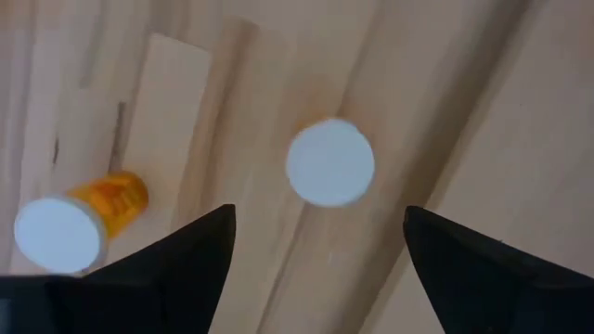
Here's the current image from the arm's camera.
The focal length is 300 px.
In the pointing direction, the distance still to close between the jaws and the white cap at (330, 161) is 5.1cm.
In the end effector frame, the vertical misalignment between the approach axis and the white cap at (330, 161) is 0.6cm up.
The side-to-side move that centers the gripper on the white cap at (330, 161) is 0.6cm right.
